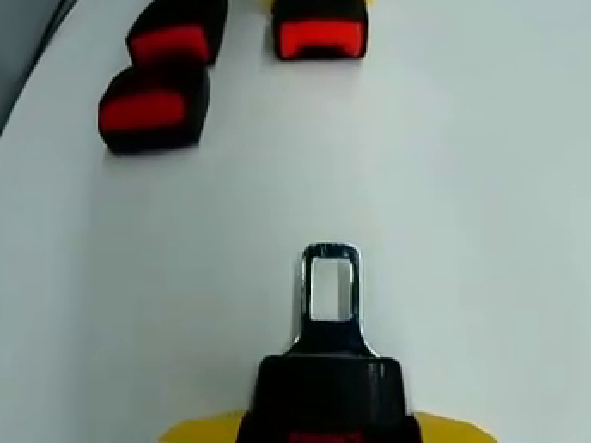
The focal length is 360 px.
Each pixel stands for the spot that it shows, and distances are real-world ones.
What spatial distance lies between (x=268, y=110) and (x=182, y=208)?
67 millimetres

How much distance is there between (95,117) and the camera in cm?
19.5

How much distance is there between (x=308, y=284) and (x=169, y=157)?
9.6cm

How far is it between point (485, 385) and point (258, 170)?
0.14m

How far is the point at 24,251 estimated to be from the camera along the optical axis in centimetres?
16.3

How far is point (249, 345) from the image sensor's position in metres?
0.14

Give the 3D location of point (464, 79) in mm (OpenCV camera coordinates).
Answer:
(99, -86, 190)

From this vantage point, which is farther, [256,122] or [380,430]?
[256,122]

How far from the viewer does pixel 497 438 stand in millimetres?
116

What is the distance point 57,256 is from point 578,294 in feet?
0.86

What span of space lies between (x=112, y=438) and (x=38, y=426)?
0.157ft

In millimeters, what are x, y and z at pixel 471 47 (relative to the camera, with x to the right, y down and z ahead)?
(114, -118, 202)

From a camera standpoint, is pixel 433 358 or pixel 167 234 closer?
pixel 433 358

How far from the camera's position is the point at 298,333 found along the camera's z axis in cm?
13.9

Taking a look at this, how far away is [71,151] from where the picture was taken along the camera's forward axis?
18.6cm

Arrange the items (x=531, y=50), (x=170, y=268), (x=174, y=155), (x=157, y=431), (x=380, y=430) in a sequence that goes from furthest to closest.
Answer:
(x=531, y=50), (x=174, y=155), (x=170, y=268), (x=157, y=431), (x=380, y=430)

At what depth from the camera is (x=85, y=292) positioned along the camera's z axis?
0.15 metres

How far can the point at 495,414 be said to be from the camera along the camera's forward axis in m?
0.12

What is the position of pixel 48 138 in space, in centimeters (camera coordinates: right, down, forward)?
(-16.0, -5.5, 19.3)

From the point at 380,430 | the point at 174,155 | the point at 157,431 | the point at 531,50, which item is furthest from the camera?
the point at 531,50

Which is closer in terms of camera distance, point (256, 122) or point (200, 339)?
point (200, 339)

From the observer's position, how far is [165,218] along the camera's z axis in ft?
0.54

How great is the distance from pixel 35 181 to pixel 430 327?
229 mm
